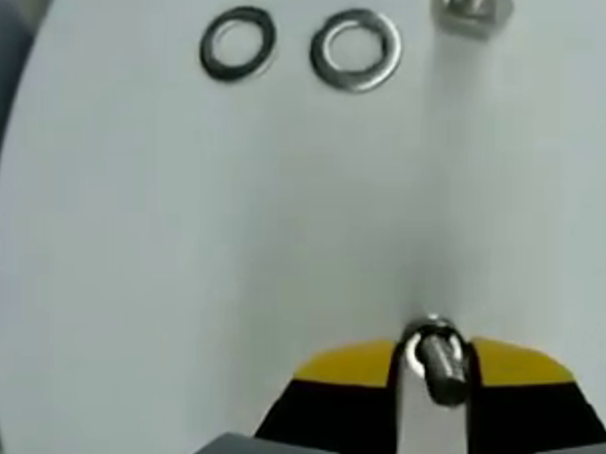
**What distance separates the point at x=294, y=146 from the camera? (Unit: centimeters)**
15.5 cm.

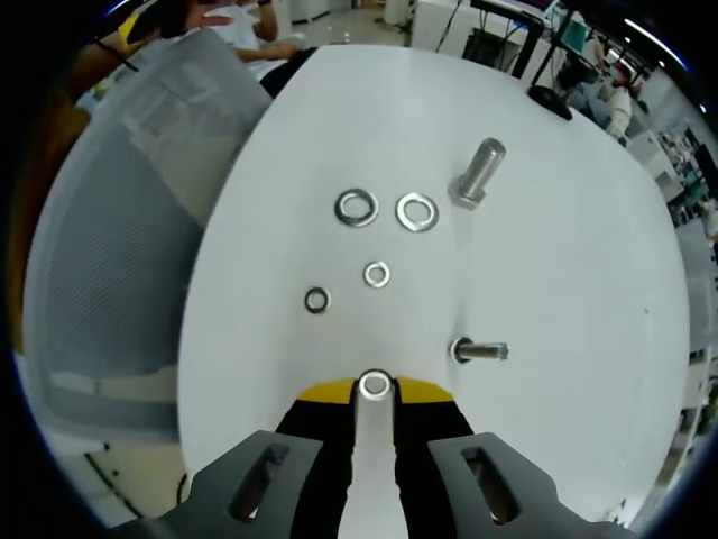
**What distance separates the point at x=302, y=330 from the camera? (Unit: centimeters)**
16.0 cm.

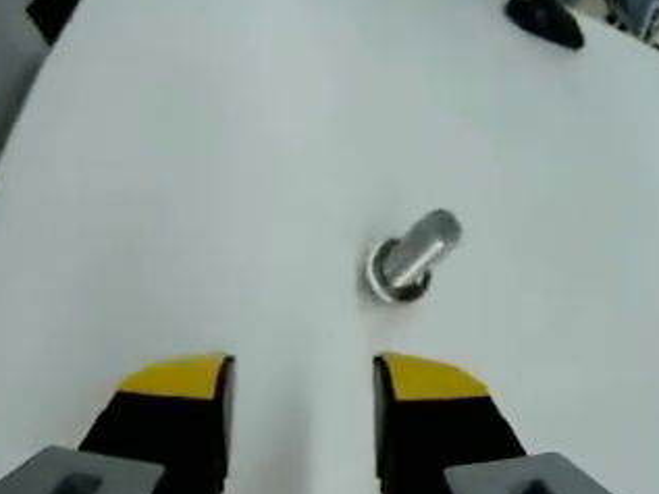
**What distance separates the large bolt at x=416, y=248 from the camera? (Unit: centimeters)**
19.6 cm.

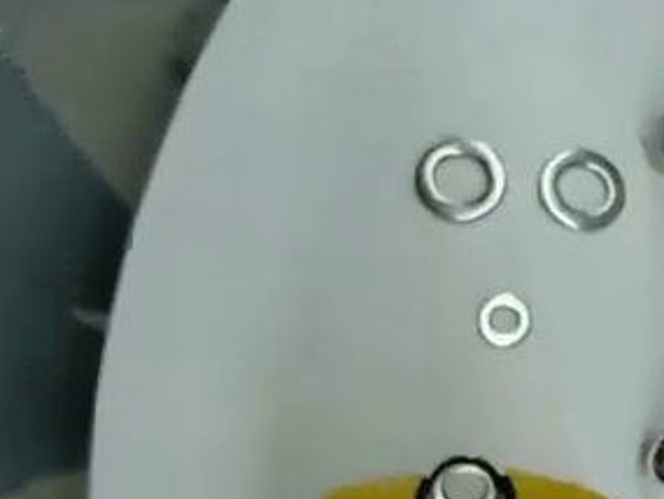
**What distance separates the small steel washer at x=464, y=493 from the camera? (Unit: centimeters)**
11.7 cm.

